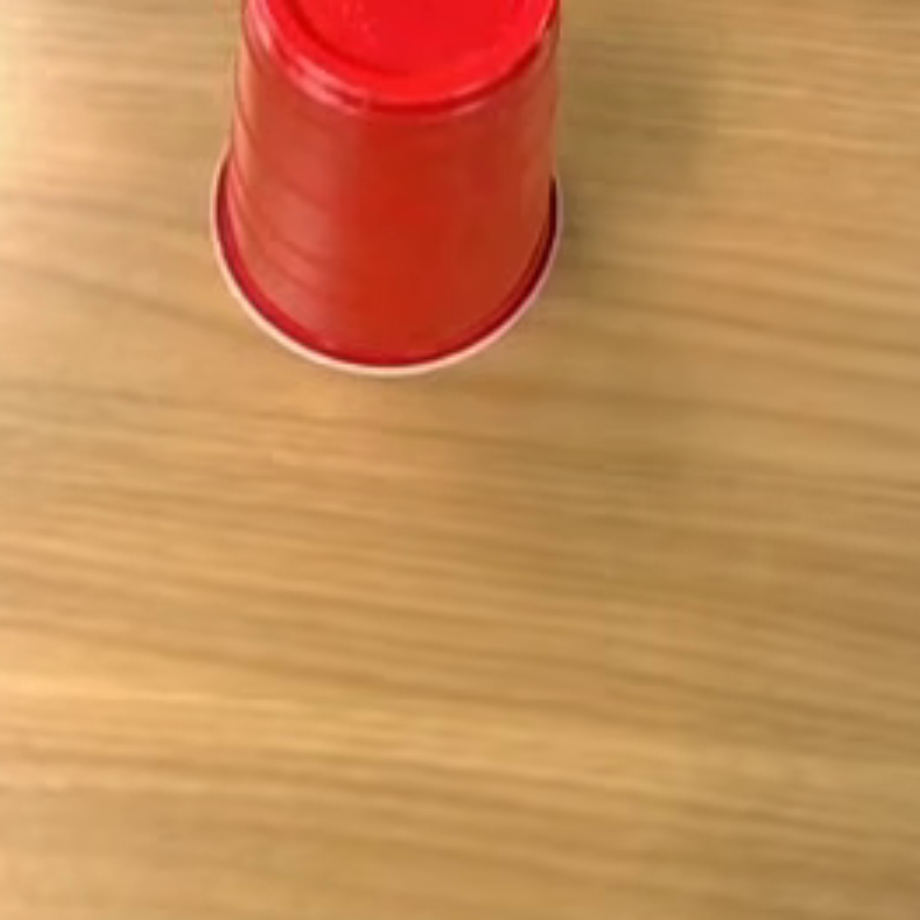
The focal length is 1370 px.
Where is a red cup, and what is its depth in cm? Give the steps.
Location: (386, 208)
Opposite edges: (236, 108), (554, 108)
Span in pixels = 554 − 236 = 318 px
True span ≈ 7.0 cm
Distance from the camera = focal length × true span / span in pixels = 1370 × 7.0 / 318 = 30.2 cm
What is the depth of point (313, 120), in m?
0.28
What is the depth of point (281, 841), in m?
0.34
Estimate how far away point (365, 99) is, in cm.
26.6
